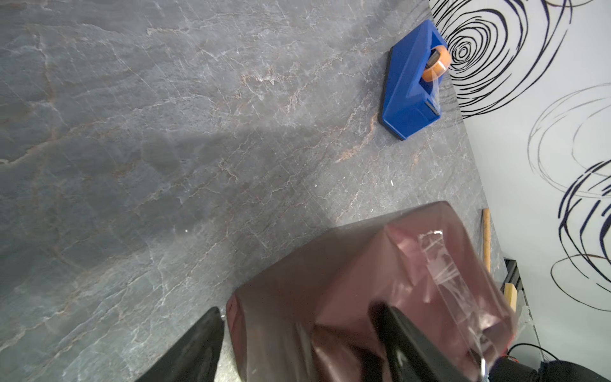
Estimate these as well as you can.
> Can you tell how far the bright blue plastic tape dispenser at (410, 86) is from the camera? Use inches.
11.8 inches
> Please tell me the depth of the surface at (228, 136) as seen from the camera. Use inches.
7.9 inches
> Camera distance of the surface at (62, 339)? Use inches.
5.1 inches
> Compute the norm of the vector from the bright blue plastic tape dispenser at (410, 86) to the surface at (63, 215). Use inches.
14.9 inches
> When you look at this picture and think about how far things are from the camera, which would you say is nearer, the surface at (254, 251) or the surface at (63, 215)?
the surface at (63, 215)
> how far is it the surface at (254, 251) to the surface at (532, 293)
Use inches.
29.5 inches
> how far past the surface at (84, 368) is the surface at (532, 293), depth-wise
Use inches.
16.3 inches
